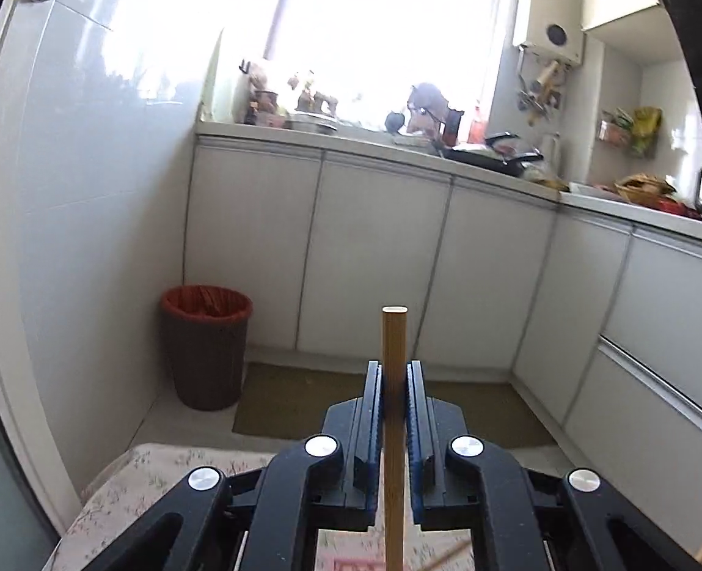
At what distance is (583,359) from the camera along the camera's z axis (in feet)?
3.066

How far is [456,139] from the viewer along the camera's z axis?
61.58 inches

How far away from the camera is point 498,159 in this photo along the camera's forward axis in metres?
1.206

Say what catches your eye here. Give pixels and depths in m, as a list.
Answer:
- red-lined bin (206, 345): 0.928 m
- floral tablecloth (152, 468): 0.453 m
- wooden chopstick (393, 493): 0.118 m

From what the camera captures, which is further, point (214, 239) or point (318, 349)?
point (318, 349)

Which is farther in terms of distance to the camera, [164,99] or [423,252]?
[423,252]

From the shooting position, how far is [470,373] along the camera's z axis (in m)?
1.344

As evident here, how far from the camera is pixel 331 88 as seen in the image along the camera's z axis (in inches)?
62.01

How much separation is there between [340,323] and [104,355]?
0.756m

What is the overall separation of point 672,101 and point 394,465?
1.852 m

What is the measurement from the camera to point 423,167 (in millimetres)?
1095

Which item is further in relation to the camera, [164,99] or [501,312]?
[501,312]

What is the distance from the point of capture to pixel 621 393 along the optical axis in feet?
2.487

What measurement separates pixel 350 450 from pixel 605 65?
1892 millimetres

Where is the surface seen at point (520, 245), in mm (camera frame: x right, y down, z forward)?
(575, -137, 1188)

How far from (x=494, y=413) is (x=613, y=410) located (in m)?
0.469

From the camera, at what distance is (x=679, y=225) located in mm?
603

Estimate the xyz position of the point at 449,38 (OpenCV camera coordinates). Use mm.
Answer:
(460, -1246, 1553)
